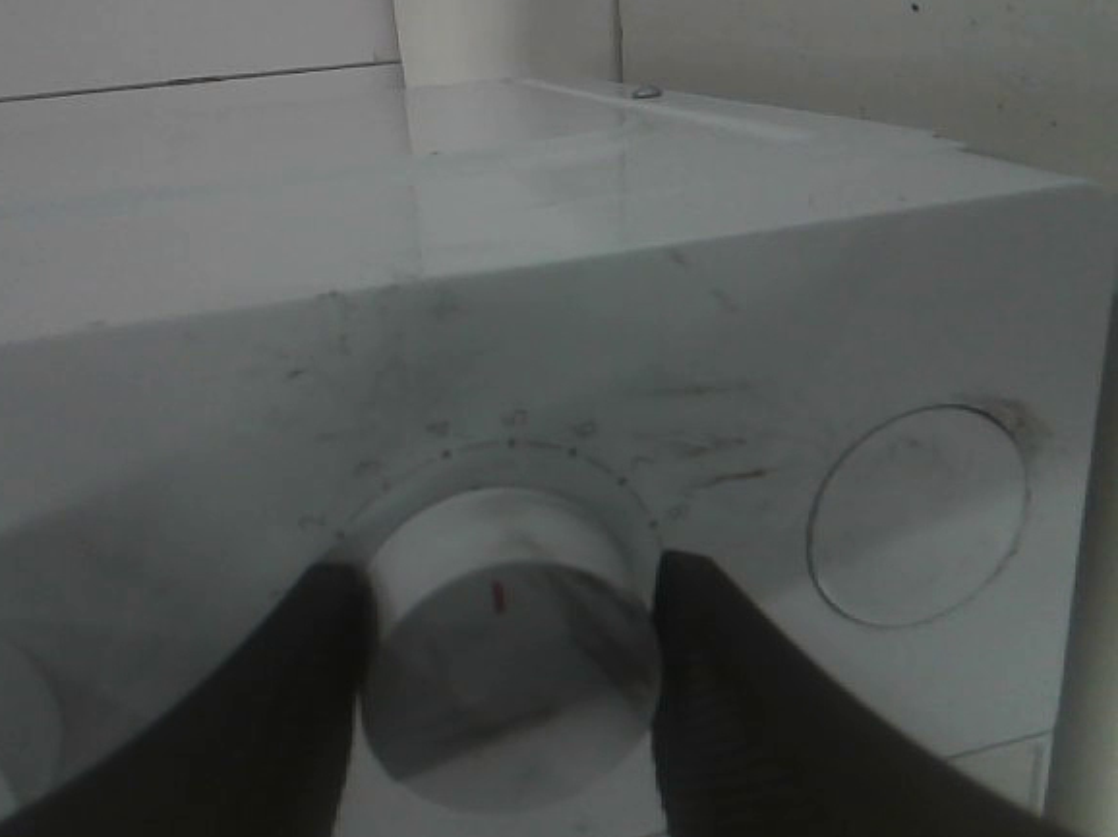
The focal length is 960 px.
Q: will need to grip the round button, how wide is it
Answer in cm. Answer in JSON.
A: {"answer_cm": 3.6}
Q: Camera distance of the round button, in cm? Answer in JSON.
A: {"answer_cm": 13.9}
